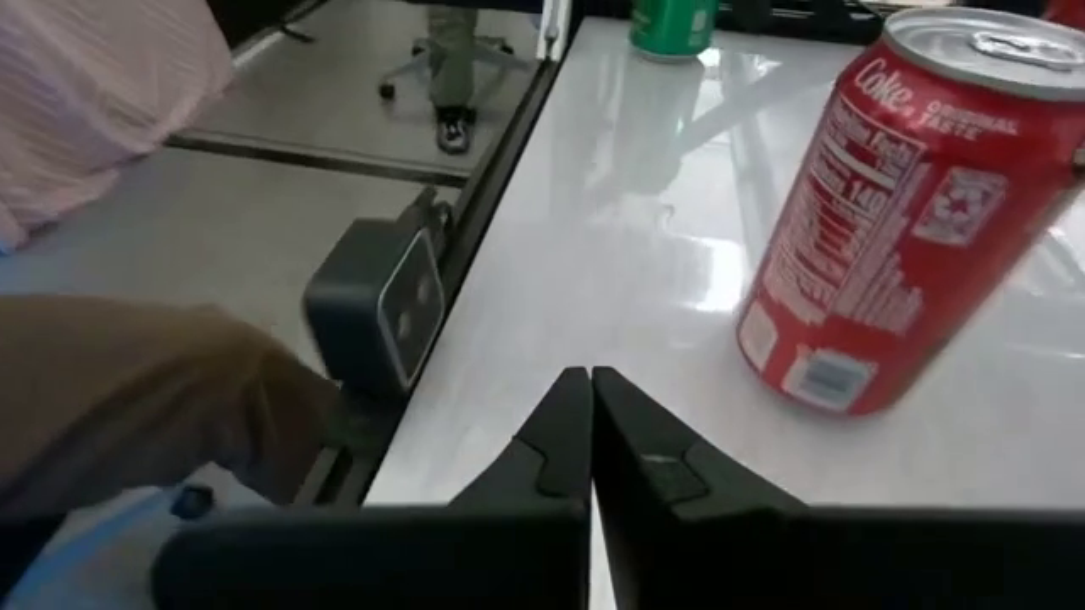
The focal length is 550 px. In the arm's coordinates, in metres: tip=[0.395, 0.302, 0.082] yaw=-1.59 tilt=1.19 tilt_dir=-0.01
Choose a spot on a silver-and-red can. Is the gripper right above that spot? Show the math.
Silver-and-red can: at (940, 177)
Going straight down, the gripper lands at: (581, 567)
Offset right in the image ≈ 0.087 m
Offset up in the image ≈ 0.051 m
Image right, in the arm's axes = (cos(yaw), sin(yaw)) = (cos(-1.59), sin(-1.59)) = (-0.019, -1.000)
Image up, in the arm's axes = (-sin(yaw), cos(yaw)) = (1.000, -0.019)
Move = offset right × image right + offset up × image up = 0.087 × (-0.019, -1.000) + 0.051 × (1.000, -0.019) = (0.049, -0.088) m
New position = tip + move = (0.395, 0.302) + (0.049, -0.088) = (0.444, 0.214) m
Distance to move = √(0.049² + (-0.088)²) = 0.101 m
Lined up (within 0.02 m)? 0.101 ≥ 0.02, so no
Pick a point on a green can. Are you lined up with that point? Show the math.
Green can: at (684, 31)
Going straight down, the gripper lands at: (581, 567)
Offset right in the image ≈ 0.096 m
Offset up in the image ≈ 0.374 m
Image right, in the arm's axes = (cos(yaw), sin(yaw)) = (cos(-1.59), sin(-1.59)) = (-0.019, -1.000)
Image up, in the arm's axes = (-sin(yaw), cos(yaw)) = (1.000, -0.019)
Move = offset right × image right + offset up × image up = 0.096 × (-0.019, -1.000) + 0.374 × (1.000, -0.019) = (0.372, -0.103) m
New position = tip + move = (0.395, 0.302) + (0.372, -0.103) = (0.767, 0.199) m
Distance to move = √(0.372² + (-0.103)²) = 0.386 m
Lined up (within 0.02 m)? 0.386 ≥ 0.02, so no
